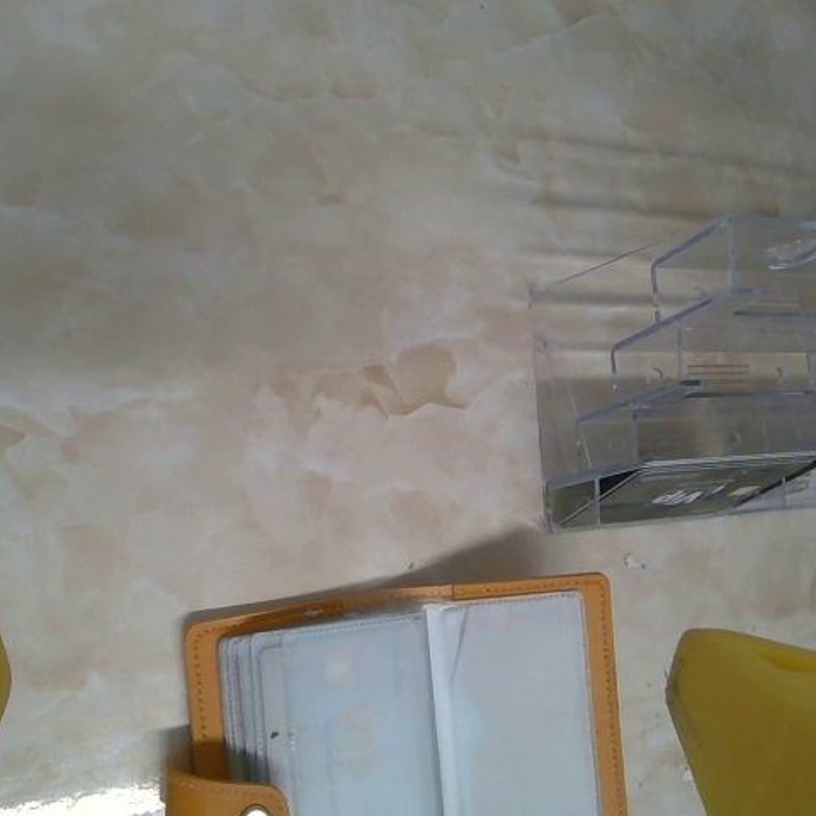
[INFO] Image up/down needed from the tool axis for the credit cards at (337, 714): Down.
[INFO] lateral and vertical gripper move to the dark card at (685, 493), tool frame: 136mm to the right; 71mm down.
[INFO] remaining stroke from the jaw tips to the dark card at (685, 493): 152mm.
